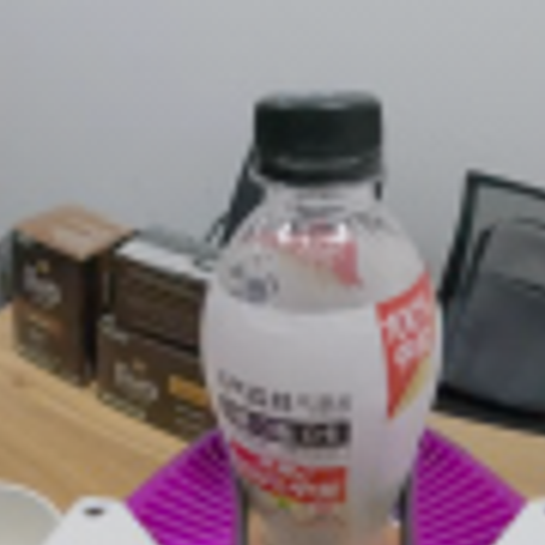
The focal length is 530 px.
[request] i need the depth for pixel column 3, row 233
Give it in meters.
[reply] 2.08
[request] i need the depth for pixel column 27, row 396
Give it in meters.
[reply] 0.48
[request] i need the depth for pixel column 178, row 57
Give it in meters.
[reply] 1.61
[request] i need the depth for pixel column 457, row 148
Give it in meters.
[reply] 1.50
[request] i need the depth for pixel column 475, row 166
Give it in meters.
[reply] 1.50
